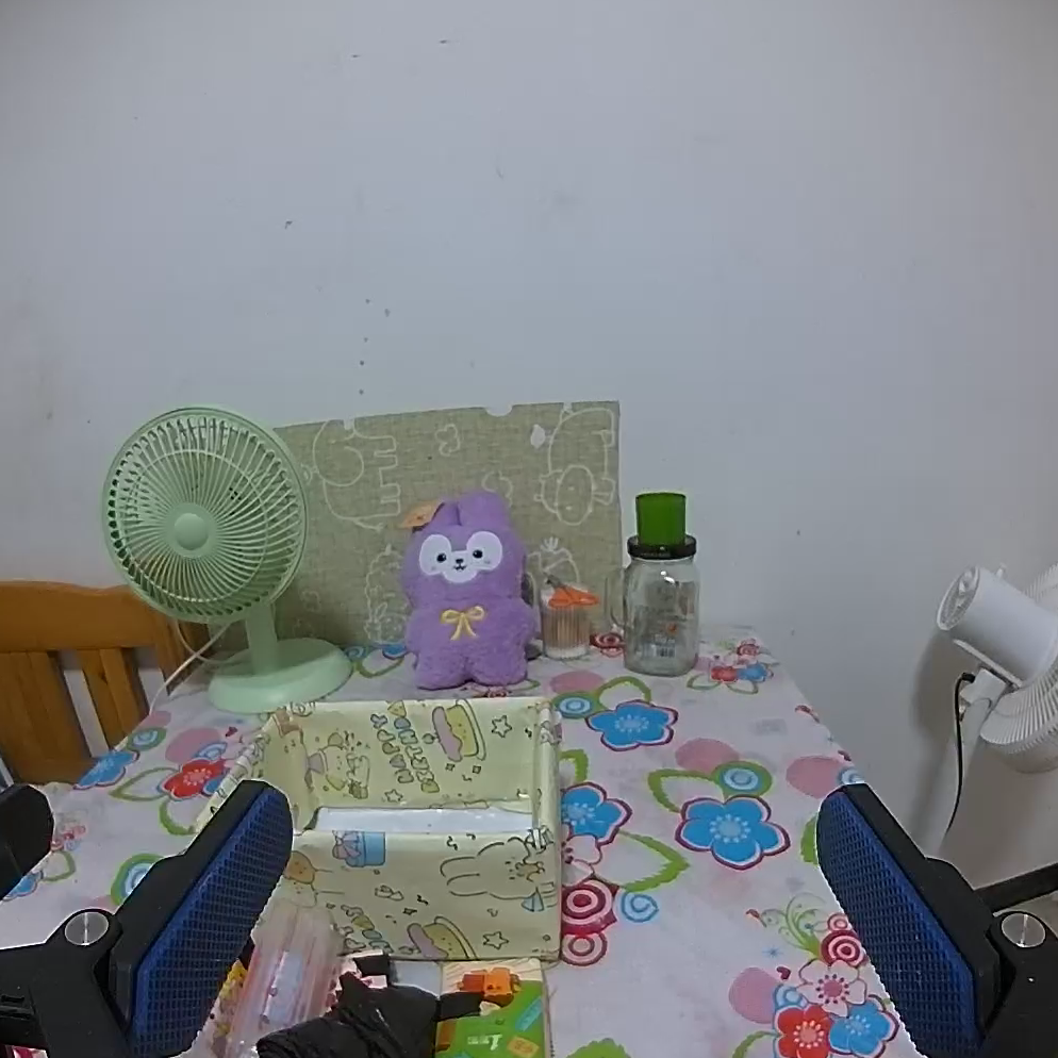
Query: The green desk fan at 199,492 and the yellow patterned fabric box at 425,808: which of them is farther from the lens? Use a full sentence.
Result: In this photo, of the green desk fan at 199,492 and the yellow patterned fabric box at 425,808, the more distant one is the green desk fan.
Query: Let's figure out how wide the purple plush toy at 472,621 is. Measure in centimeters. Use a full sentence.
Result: The purple plush toy at 472,621 is approximately 12.3 cm in width.
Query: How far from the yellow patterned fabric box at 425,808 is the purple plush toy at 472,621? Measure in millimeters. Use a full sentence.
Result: Going straight from the purple plush toy at 472,621 to the yellow patterned fabric box at 425,808 covers 253 mm.
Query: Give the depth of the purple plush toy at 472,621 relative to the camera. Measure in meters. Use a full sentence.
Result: Seen from the camera, the purple plush toy at 472,621 lies at a depth of 0.672 m.
